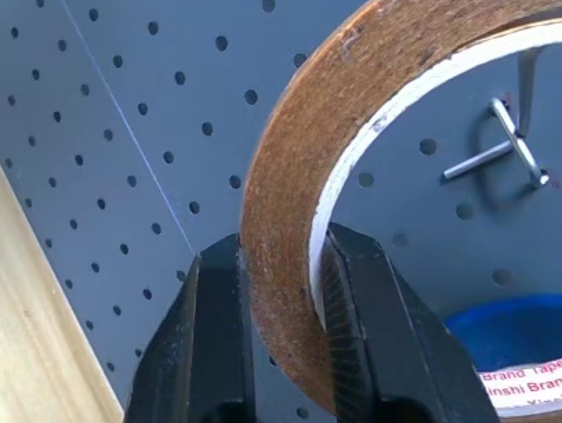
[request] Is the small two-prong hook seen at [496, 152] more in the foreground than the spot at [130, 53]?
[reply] yes
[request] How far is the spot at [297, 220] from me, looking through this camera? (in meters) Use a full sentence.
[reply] The camera sees the spot at [297, 220] at a depth of 0.095 meters.
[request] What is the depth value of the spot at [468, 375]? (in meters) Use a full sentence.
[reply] The spot at [468, 375] has a depth from the camera of 0.068 meters.
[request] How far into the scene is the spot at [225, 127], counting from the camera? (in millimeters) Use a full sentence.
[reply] The z-distance from the camera to the spot at [225, 127] is 214 millimeters.
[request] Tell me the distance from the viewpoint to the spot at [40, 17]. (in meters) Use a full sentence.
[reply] From the viewpoint of this photo, the spot at [40, 17] is 0.246 meters away.
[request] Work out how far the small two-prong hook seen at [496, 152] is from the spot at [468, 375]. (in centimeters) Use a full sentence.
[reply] The real-world distance between the small two-prong hook seen at [496, 152] and the spot at [468, 375] is approximately 11.7 centimeters.
